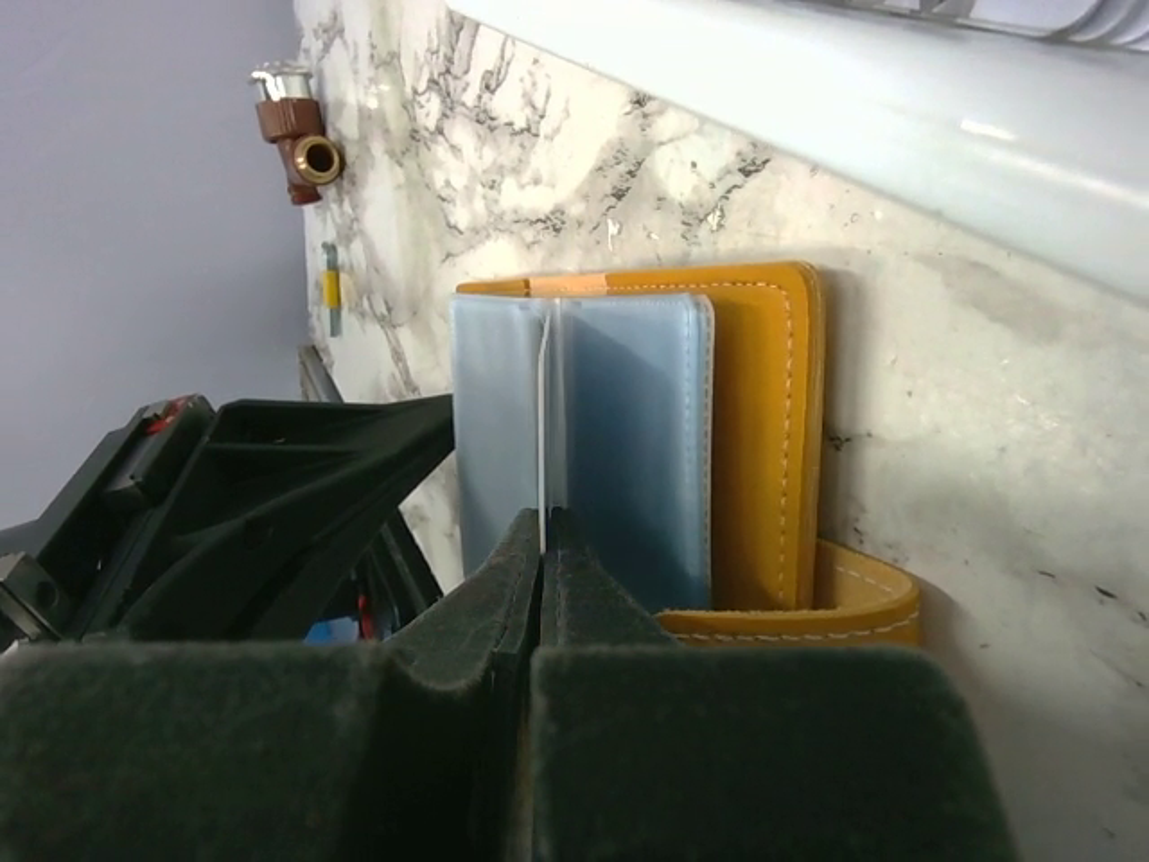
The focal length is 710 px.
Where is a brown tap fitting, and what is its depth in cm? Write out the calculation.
Position in the image: (289, 112)
Endpoints: (268, 141), (322, 121)
Size in pixels = √((322 − 268)² + (141 − 121)²) = 58 px
True size ≈ 3.5 cm
Depth = focal length × true size / size in pixels = 710 × 3.5 / 58 = 42.8 cm
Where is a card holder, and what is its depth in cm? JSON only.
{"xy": [783, 588], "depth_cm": 10.5}
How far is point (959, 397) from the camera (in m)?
0.086
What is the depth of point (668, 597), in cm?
12.2
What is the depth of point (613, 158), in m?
0.150
